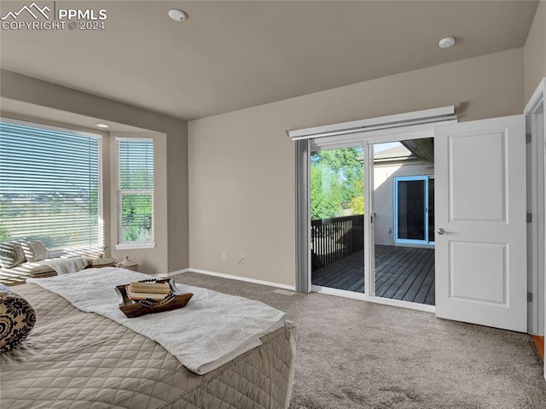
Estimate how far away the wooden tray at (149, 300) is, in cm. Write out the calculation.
Endpoints: (119, 308), (193, 294)
Real span ≈ 37.9 cm
Span in the image = √((193 − 119)² + (308 − 294)²) = 75 px
Focal length ≈ 310 px
Distance from the camera = focal length × real span / span in the image = 310 × 37.9 / 75 = 156.7 cm
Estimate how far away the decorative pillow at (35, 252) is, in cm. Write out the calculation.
Endpoints: (22, 251), (48, 251)
Real span ≈ 32.4 cm
Span in the image = 48 − 22 = 26 px
Distance from the camera = focal length × real span / span in the image = 310 × 32.4 / 26 = 386.3 cm
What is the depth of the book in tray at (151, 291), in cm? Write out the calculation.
Endpoints: (126, 290), (171, 291)
Real span ≈ 23.2 cm
Span in the image = √((171 − 126)² + (291 − 290)²) = 45 px
Distance from the camera = focal length × real span / span in the image = 310 × 23.2 / 45 = 159.8 cm
